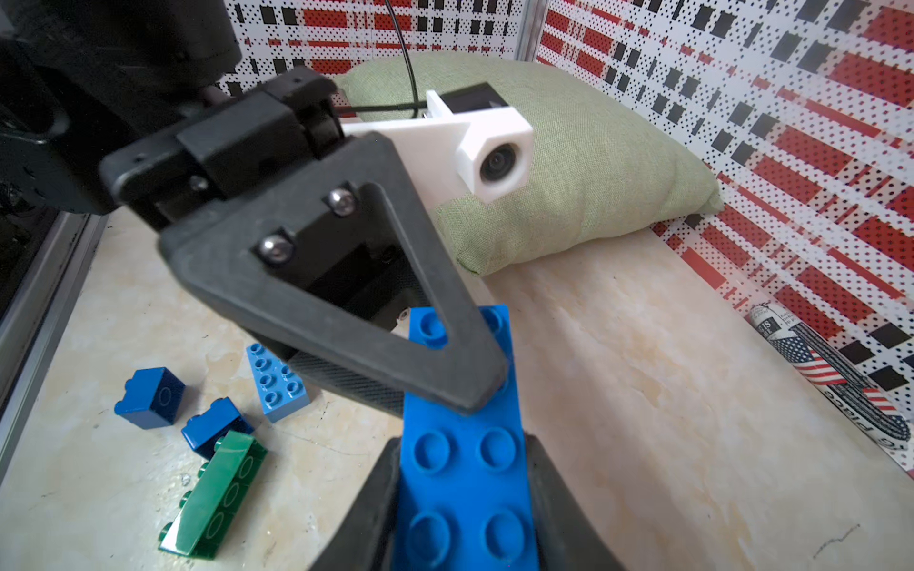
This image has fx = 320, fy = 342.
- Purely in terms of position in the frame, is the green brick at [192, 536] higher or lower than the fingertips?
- The green brick at [192, 536] is lower in the frame.
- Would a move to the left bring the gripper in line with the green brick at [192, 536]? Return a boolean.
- True
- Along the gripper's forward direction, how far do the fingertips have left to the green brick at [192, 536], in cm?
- 4.3cm more.
